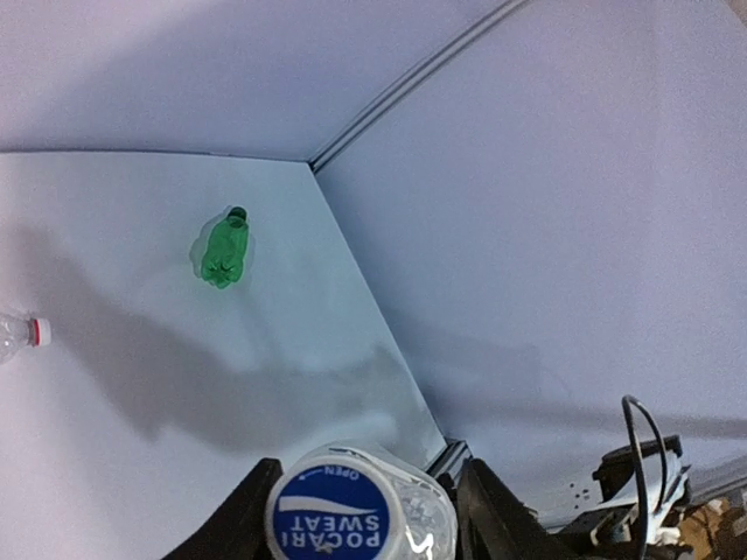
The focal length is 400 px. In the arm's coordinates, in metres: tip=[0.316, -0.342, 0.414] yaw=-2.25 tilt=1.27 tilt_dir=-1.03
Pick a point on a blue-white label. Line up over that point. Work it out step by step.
Blue-white label: pixel (330, 513)
Going straight down, the gripper lands at: (84, 484)
Gap right in the image ≈ -0.019 m (measured in the arm's xy plane; from this camera angle, the point appears right of the landing spot)
Gap up in the image ≈ -0.010 m
Image right, in the arm's axes = (cos(yaw), sin(yaw)) = (cos(-2.25), sin(-2.25)) = (-0.628, -0.778)
Image up, in the arm's axes = (-sin(yaw), cos(yaw)) = (0.778, -0.628)
Move = gap right × image right + gap up × image up = -0.019 × (-0.628, -0.778) + (-0.010) × (0.778, -0.628) = (0.004, 0.021) m
New position = tip + move = (0.316, -0.342) + (0.004, 0.021) = (0.320, -0.321) m
Length of the move = √(0.004² + 0.021²) = 0.021 m
Lined up before the move (within 0.02 m)? 0.021 ≥ 0.02, so no
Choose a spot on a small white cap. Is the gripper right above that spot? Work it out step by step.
Small white cap: pixel (42, 329)
Going straight down, the gripper lands at: (84, 484)
Gap right in the image ≈ -0.099 m
Gap up in the image ≈ 0.140 m
Image right, in the arm's axes = (cos(yaw), sin(yaw)) = (cos(-2.25), sin(-2.25)) = (-0.628, -0.778)
Image up, in the arm's axes = (-sin(yaw), cos(yaw)) = (0.778, -0.628)
Move = gap right × image right + gap up × image up = -0.099 × (-0.628, -0.778) + 0.140 × (0.778, -0.628) = (0.171, -0.011) m
New position = tip + move = (0.316, -0.342) + (0.171, -0.011) = (0.487, -0.353) m
Length of the move = √(0.171² + (-0.011)²) = 0.171 m
Lined up (within 0.02 m)? 0.171 ≥ 0.02, so no
